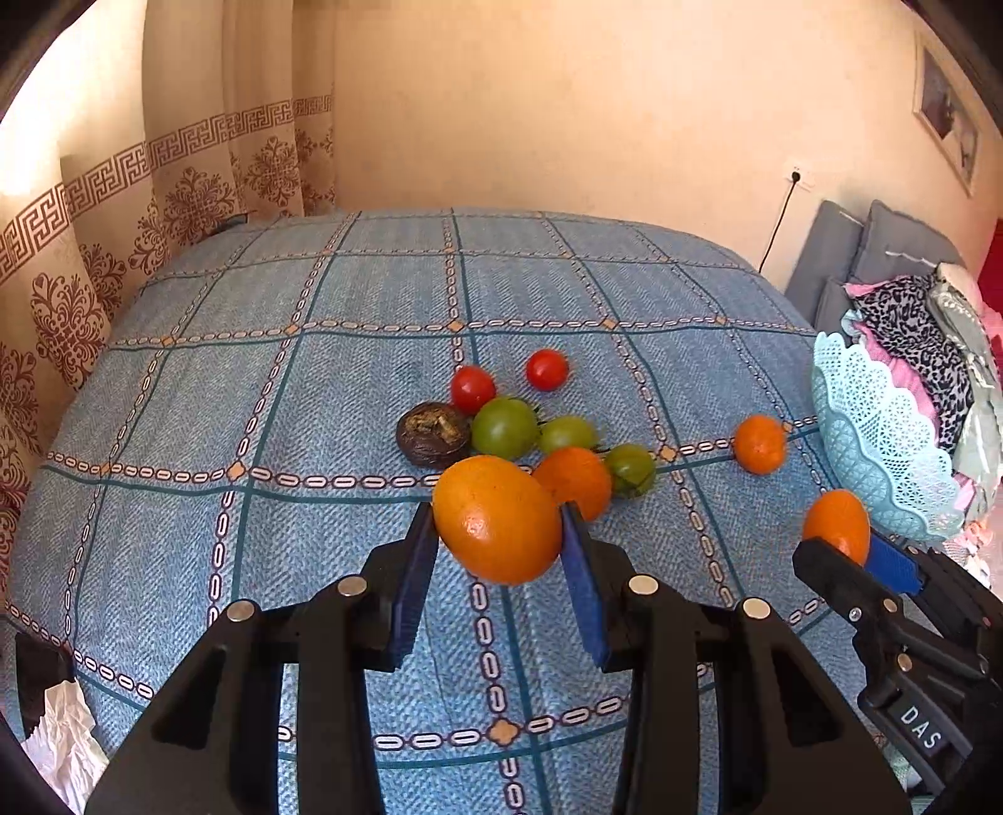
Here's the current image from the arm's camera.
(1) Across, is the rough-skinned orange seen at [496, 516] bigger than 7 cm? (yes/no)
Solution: no
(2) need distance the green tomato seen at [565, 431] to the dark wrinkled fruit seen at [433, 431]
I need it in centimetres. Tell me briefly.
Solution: approx 6.8 cm
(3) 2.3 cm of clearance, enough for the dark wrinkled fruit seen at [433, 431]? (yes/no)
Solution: no
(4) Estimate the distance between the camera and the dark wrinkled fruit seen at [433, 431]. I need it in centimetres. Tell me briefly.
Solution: The depth is 19.1 cm.
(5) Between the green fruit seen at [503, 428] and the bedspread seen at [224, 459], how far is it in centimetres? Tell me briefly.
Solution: It's about 15.9 cm.
